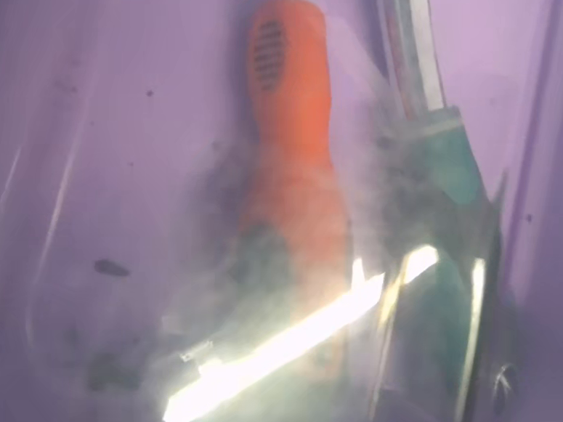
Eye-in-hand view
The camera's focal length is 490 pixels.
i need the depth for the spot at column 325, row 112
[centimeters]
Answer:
12.2cm
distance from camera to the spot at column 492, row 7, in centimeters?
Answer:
13.5cm
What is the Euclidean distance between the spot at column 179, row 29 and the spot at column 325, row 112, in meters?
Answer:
0.036m
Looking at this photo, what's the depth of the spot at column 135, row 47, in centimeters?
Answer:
10.7cm
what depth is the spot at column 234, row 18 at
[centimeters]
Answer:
11.2cm
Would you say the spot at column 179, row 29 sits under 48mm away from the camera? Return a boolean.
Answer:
false
